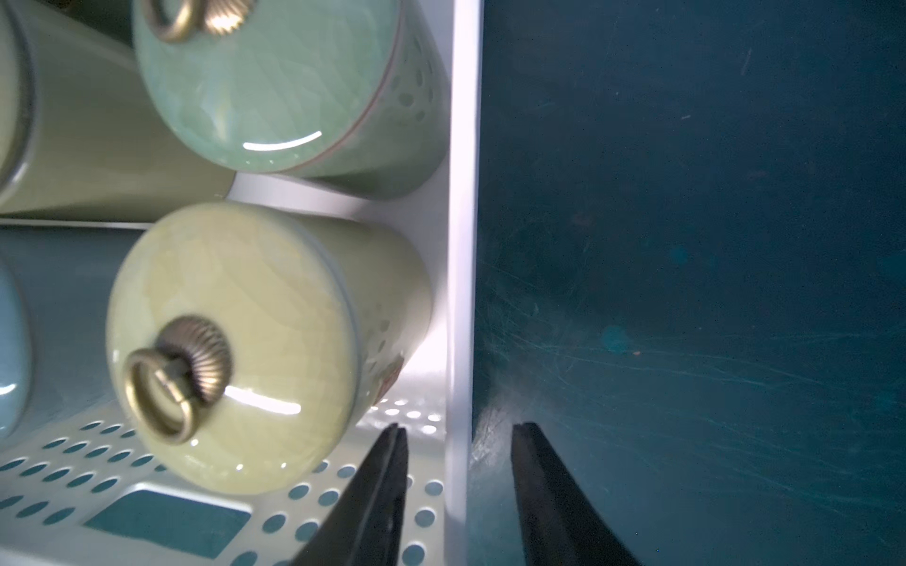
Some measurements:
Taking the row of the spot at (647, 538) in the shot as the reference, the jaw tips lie above it.
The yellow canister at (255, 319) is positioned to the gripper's left.
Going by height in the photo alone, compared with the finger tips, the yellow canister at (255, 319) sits higher.
